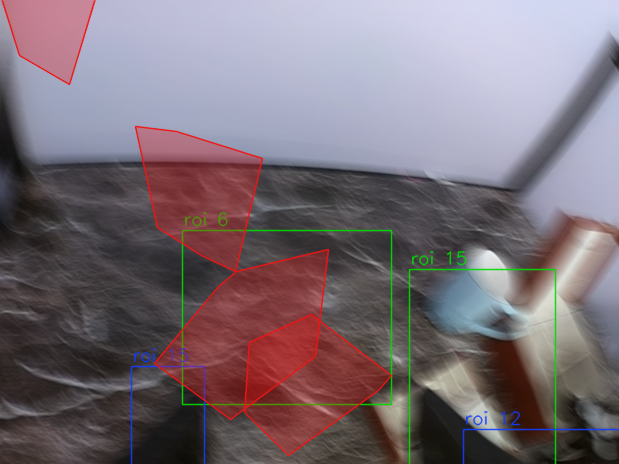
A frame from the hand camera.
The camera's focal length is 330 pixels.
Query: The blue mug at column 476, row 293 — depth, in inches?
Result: 13.7
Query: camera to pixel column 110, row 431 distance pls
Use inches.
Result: 9.0
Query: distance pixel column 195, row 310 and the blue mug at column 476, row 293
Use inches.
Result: 12.6
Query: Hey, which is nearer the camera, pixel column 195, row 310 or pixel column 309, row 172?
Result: pixel column 195, row 310
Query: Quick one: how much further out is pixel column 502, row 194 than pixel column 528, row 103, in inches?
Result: 7.0
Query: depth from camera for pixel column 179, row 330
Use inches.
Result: 12.5
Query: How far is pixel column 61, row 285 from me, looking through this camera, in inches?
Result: 11.7
